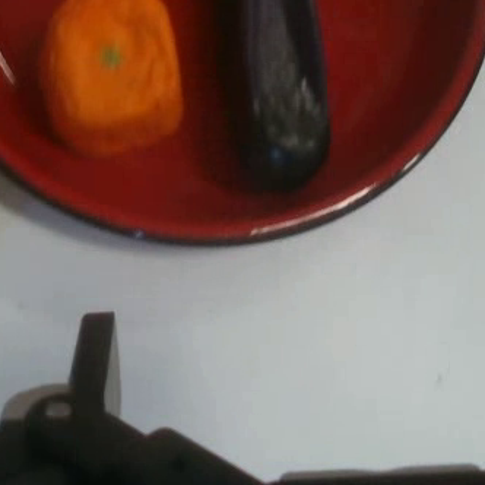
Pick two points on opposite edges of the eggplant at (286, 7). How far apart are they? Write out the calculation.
Physical span ≈ 3.2 cm
Endpoints: (238, 11), (315, 6)
Apparent span = √((315 − 238)² + (11 − 6)²) = 77 px
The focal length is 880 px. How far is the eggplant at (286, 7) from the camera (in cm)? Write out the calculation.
Depth = focal length × physical span ÷ apparent span = 880 × 3.2 ÷ 77 = 36.6 cm
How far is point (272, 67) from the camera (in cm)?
34.2
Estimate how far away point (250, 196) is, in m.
0.36
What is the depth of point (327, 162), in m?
0.37
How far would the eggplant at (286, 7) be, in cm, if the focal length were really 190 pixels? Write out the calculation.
Depth = focal length × physical span ÷ apparent span = 190 × 3.2 ÷ 77 = 7.9 cm
